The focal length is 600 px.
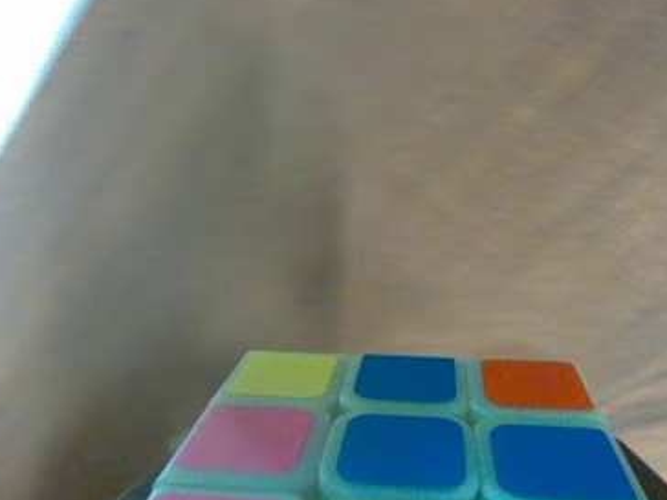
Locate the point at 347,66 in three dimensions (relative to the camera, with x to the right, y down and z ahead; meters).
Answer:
(0.008, -0.096, 0.312)

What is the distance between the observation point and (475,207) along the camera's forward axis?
0.274 m

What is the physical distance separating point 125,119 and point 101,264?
99mm

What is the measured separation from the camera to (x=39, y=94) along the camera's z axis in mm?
459

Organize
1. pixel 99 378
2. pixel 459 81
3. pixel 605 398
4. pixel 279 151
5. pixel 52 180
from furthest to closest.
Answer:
pixel 52 180 → pixel 99 378 → pixel 279 151 → pixel 459 81 → pixel 605 398

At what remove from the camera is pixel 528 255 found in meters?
0.262

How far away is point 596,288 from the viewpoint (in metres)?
0.247

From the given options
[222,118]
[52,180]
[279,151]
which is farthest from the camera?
[52,180]

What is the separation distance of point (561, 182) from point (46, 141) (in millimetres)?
373

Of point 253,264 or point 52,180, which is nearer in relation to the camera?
point 253,264

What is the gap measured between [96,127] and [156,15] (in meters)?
0.089

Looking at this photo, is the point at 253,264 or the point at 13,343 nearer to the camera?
the point at 253,264

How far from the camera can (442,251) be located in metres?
0.283

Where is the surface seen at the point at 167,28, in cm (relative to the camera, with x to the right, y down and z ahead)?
(-10.4, -14.1, 38.6)

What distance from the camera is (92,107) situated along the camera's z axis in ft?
1.393

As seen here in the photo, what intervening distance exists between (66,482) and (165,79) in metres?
0.298

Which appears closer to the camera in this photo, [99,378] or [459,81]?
[459,81]

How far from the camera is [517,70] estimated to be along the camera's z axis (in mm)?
263

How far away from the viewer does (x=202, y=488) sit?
0.236ft

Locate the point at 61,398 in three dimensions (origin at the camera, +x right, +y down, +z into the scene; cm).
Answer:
(-19.7, 10.8, 44.5)

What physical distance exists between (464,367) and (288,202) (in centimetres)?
24.5

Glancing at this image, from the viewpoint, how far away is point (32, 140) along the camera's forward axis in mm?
464

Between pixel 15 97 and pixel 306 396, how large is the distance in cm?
47.2
